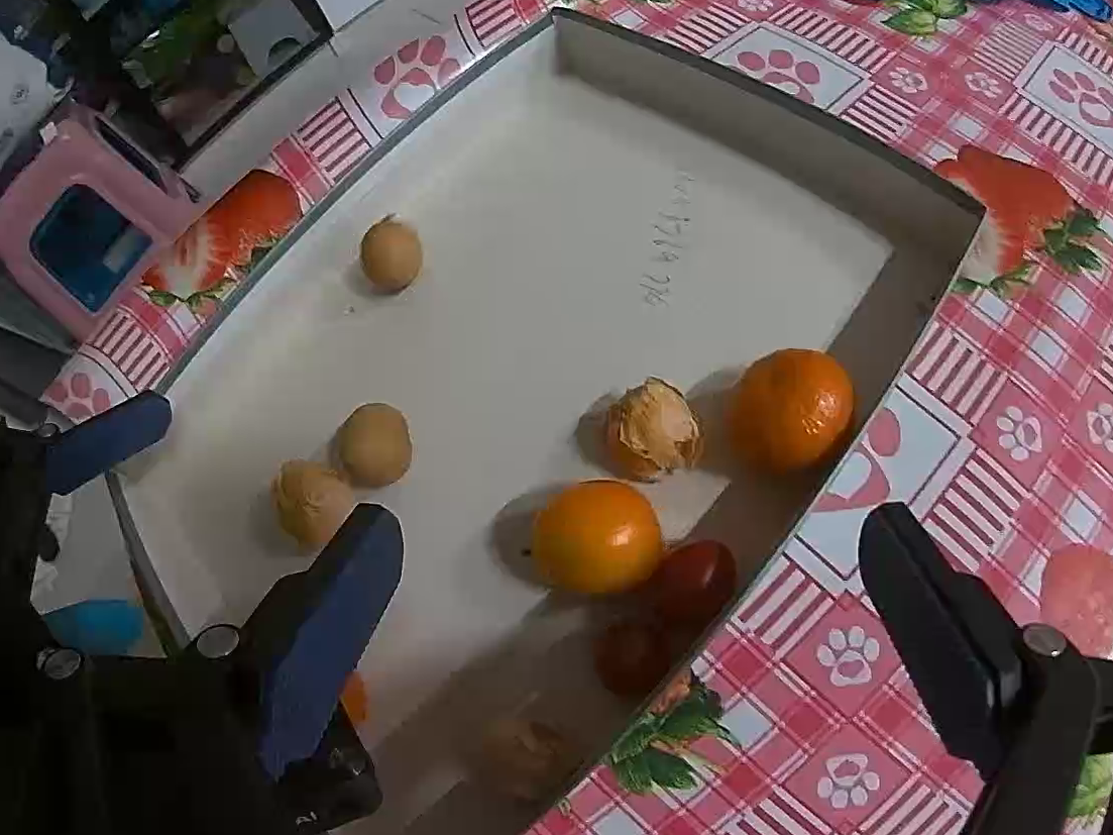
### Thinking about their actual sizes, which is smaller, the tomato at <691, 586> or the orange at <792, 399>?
The tomato.

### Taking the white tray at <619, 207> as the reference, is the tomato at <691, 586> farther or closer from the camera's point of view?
Closer.

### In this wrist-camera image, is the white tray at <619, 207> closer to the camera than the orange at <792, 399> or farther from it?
Farther.

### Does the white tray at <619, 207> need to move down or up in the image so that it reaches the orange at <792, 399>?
Down.

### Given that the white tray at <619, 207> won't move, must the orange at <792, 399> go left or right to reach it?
Left.

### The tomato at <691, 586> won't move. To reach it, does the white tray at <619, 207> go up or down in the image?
Down.

